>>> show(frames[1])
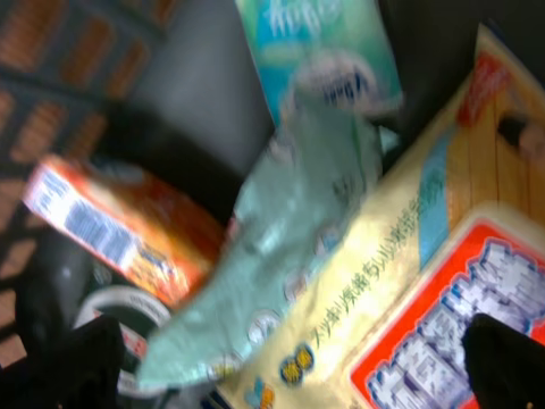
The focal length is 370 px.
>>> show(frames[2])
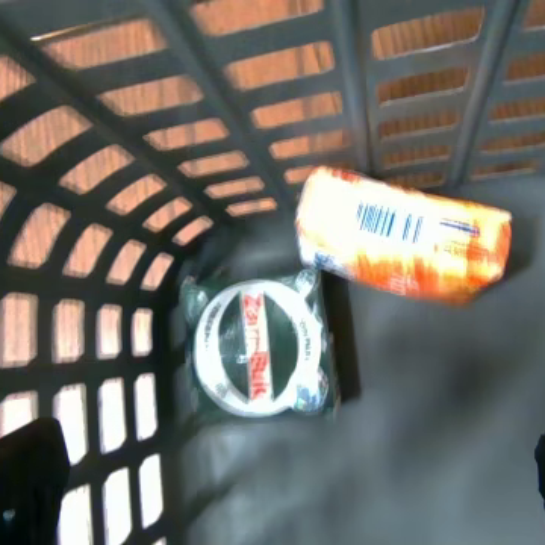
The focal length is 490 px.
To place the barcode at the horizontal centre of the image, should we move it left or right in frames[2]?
Left.
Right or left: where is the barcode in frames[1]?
Left.
